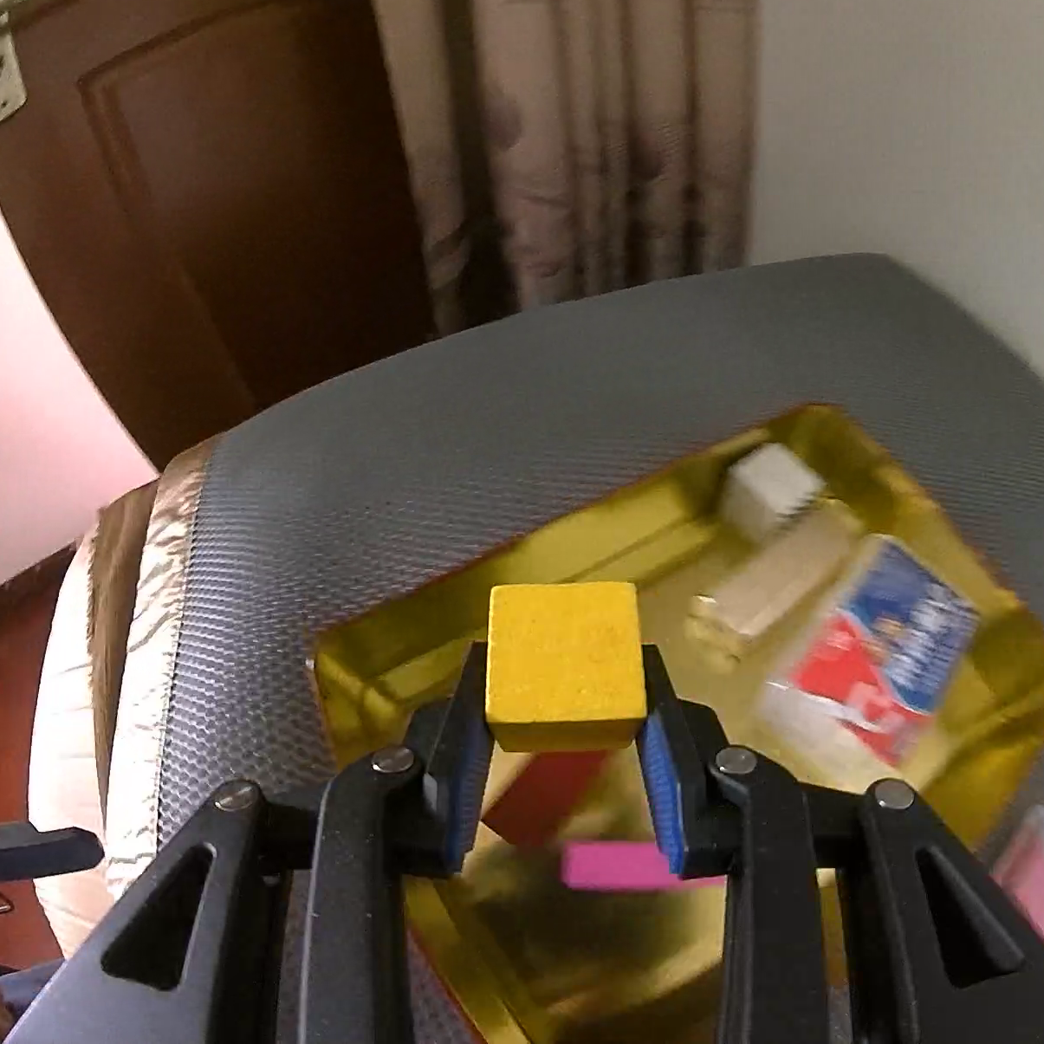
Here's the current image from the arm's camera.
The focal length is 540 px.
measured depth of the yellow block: 10.1 centimeters
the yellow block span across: 3.0 centimeters
